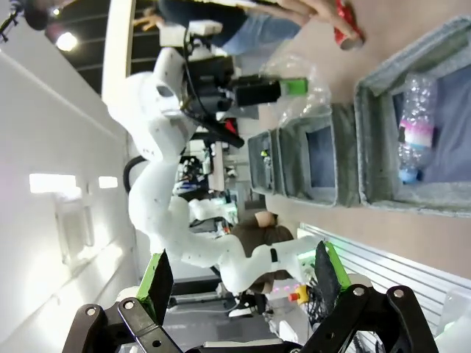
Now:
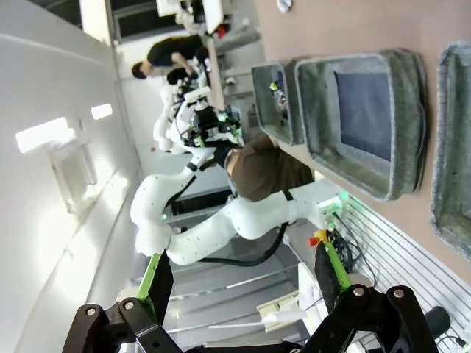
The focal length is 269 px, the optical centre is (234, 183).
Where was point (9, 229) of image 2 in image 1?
[6, 254]
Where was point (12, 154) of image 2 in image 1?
[21, 191]
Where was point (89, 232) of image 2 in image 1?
[79, 286]
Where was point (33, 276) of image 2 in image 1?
[18, 306]
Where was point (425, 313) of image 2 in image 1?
hidden
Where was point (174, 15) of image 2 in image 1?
hidden
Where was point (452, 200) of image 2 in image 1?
[383, 190]
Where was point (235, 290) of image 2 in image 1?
out of view
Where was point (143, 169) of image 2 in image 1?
[138, 248]
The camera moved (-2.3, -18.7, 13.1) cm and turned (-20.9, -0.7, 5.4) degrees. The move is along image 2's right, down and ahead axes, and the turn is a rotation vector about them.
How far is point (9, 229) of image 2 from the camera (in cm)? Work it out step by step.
In image 1: (6, 254)
Lens distortion: too large to triangulate
Depth ~ 140.6 cm
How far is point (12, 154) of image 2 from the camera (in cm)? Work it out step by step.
In image 1: (21, 191)
Lens distortion: too large to triangulate
Depth ~ 161.7 cm
